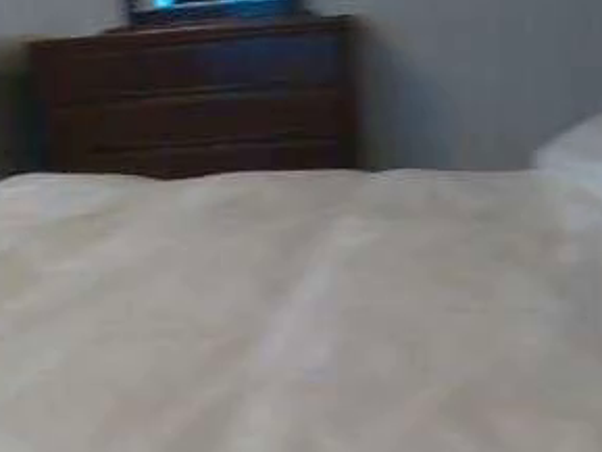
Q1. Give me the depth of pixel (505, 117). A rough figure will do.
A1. It's 330 centimetres away.

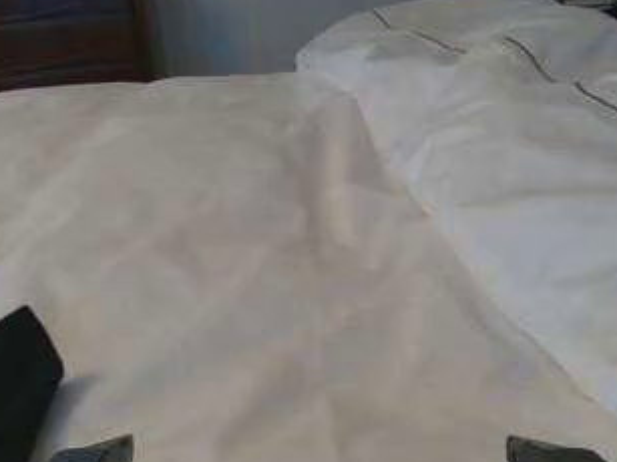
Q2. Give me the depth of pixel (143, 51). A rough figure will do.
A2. It's 291 centimetres away.

